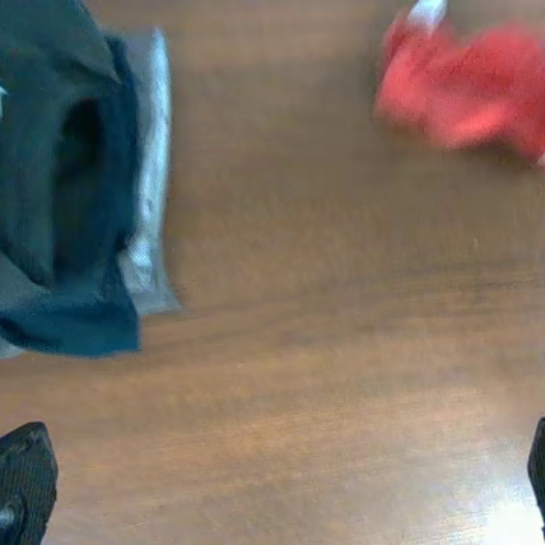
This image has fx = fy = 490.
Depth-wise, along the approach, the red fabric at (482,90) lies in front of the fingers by 0.390 meters.
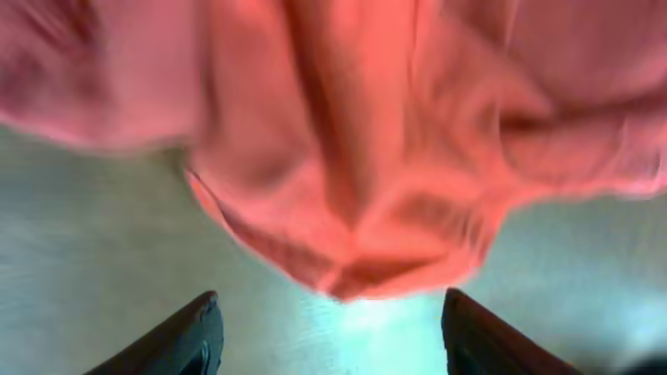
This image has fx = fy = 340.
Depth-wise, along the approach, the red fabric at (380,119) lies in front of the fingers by 0.079 meters.
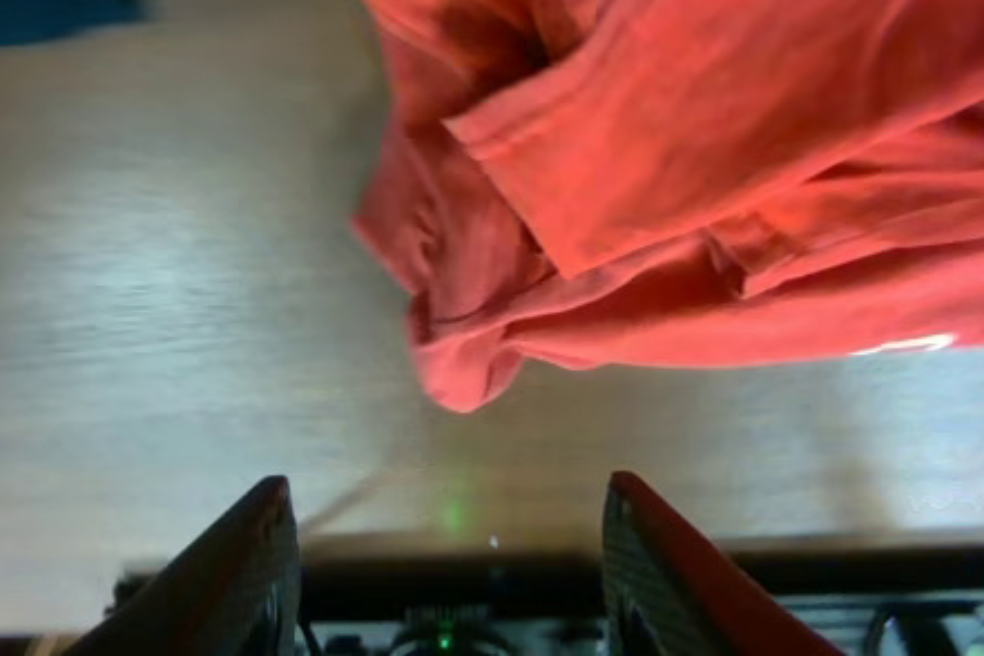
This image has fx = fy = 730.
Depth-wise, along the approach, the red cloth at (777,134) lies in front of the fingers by 0.132 meters.
